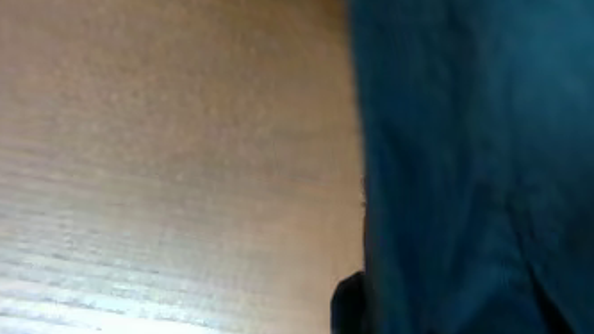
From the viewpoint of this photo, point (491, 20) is 27 cm away.
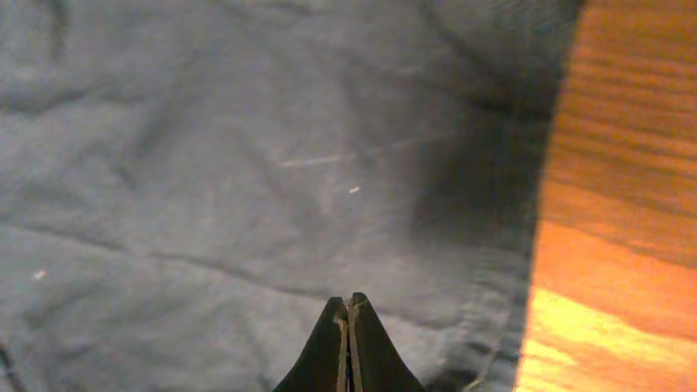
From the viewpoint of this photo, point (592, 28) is 12 cm away.
